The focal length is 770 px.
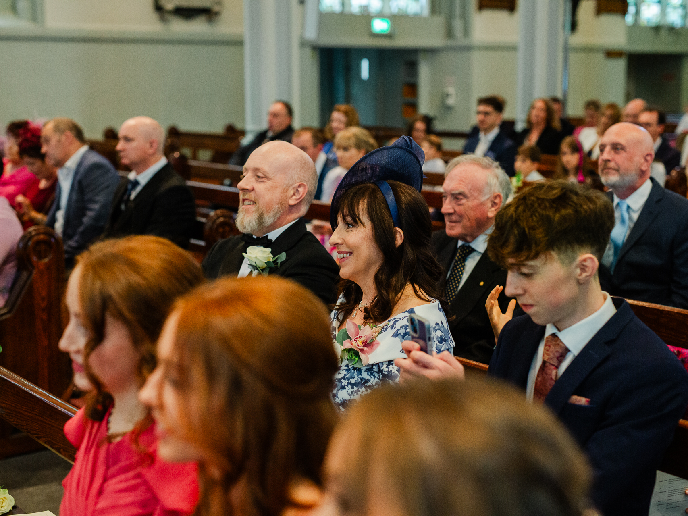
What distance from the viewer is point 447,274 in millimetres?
3260

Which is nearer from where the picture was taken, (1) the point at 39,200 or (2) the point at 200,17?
(1) the point at 39,200

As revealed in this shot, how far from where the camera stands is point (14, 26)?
10.1 meters

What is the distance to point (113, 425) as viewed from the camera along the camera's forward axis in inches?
59.8

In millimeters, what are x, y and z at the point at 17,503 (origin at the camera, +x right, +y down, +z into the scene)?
(-1419, 1067, 3337)

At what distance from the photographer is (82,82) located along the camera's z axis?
35.2ft

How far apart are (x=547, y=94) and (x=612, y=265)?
7.36 m

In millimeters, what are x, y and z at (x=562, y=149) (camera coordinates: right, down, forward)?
(1781, -884, 6294)

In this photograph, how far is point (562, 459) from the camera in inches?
26.6

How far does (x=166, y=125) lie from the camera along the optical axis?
11534 millimetres

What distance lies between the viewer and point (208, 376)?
39.0 inches

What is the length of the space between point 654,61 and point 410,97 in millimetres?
7622

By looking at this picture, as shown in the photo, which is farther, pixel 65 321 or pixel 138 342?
pixel 65 321

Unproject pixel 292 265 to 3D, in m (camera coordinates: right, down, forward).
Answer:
(-0.20, 0.03, 2.90)

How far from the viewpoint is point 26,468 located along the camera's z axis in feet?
12.1

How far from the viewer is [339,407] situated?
2.18 meters

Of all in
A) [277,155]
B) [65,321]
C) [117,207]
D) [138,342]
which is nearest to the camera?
[138,342]

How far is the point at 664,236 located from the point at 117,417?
2.82 metres

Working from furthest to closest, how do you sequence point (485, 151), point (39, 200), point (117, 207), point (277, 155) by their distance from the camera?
point (485, 151), point (39, 200), point (117, 207), point (277, 155)

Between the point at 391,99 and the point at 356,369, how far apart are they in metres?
13.4

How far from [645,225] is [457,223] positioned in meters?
0.99

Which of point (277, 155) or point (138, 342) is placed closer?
point (138, 342)

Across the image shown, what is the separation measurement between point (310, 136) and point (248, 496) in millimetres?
5622
